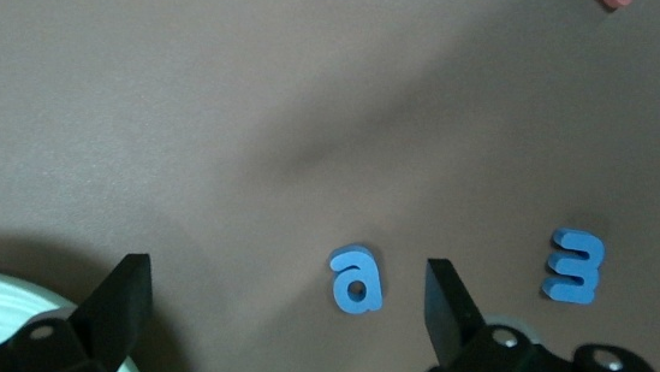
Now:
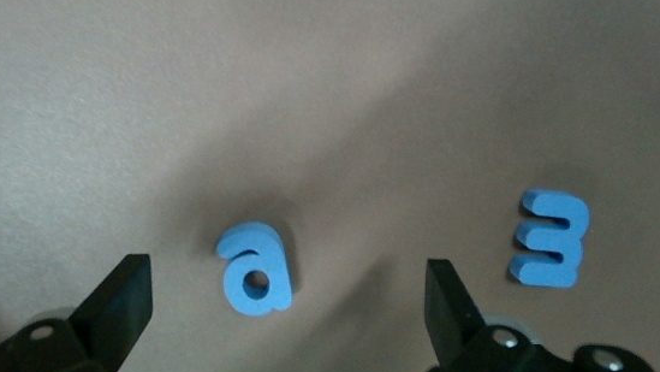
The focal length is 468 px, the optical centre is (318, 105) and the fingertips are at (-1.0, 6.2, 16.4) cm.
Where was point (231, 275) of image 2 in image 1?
[339, 284]
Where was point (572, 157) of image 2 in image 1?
[592, 205]
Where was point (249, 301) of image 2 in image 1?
[351, 303]
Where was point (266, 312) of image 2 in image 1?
[362, 312]
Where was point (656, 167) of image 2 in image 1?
[657, 216]
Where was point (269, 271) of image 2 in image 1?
[367, 281]
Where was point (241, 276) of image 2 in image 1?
[346, 284]
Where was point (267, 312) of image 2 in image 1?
[363, 312]
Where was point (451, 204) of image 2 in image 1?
[499, 237]
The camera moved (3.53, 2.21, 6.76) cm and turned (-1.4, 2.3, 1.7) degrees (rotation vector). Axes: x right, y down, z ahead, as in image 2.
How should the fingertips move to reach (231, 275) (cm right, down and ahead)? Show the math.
In image 1: (339, 284)
Lens distortion: small
Corrected for the turn = (339, 284) rotated by (1.4, -2.3, -1.7) degrees = (325, 270)
Parallax in x = 325 − 231 = 94 px
Pixels from centre = 325 − 318 = 7 px
Depth = (focal length × move right − pixels from centre × move ahead) ÷ parallax = (468 × 3.53 − 7 × 6.76) ÷ 94 = (1652.04 − 47.32) ÷ 94 = 1604.72 ÷ 94 = 17.1 cm
Right of the camera = (x − centre x) × depth ÷ focal length = (231 − 318) × 17.1 ÷ 468 = -3.2 cm
Down from the camera = (y − centre y) × depth ÷ focal length = (275 − 105) × 17.1 ÷ 468 = 6.2 cm
From the fingertips = (right, down, depth) − fingertips = (-3.2, 6.2, 17.1) − (-1.0, 6.2, 16.4) = (-2.2, 0.0, 0.7) cm
Is that point where the fingertips would close? maybe
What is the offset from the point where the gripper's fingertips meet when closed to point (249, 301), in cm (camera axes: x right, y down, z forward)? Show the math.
In image 1: (351, 303)
Lens distortion: small
Corrected for the turn = (351, 303) rotated by (1.4, -2.3, -1.7) degrees = (338, 288)
Parallax in x = 338 − 249 = 89 px
Pixels from centre = 338 − 318 = 20 px
Depth = (focal length × move right − pixels from centre × move ahead) ÷ parallax = (468 × 3.53 − 20 × 6.76) ÷ 89 = (1652.04 − 135.2) ÷ 89 = 1516.84 ÷ 89 = 17.0 cm
Right of the camera = (x − centre x) × depth ÷ focal length = (249 − 318) × 17.0 ÷ 468 = -2.5 cm
Down from the camera = (y − centre y) × depth ÷ focal length = (301 − 105) × 17.0 ÷ 468 = 7.1 cm
From the fingertips = (right, down, depth) − fingertips = (-2.5, 7.1, 17.0) − (-1.0, 6.2, 16.4) = (-1.5, 0.9, 0.6) cm
Is that point where the fingertips would close? maybe
